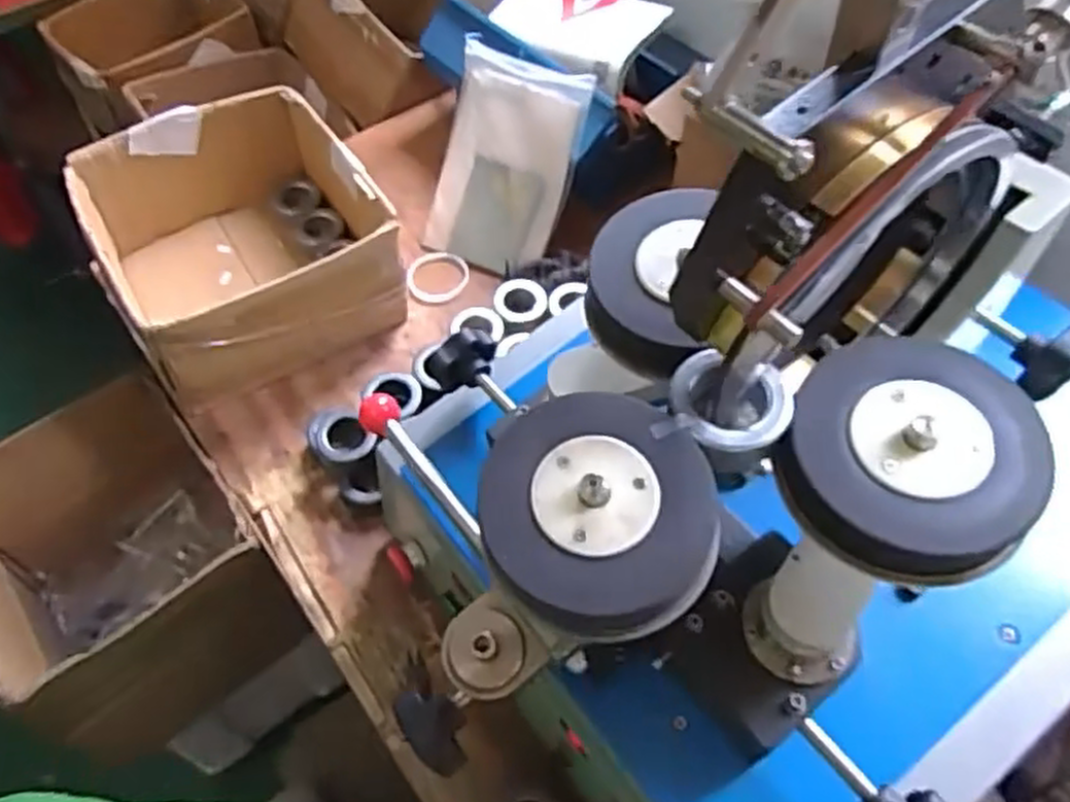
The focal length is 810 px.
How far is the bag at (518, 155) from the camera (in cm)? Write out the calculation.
Endpoints: (531, 63), (477, 267)
Physical size: about 28.8 cm
Size in pixels = sqrt((531 - 477)^2 + (267 - 63)^2) = 211 px
Depth = focal length * physical size / size in pixels = 810 * 28.8 / 211 = 110.6 cm
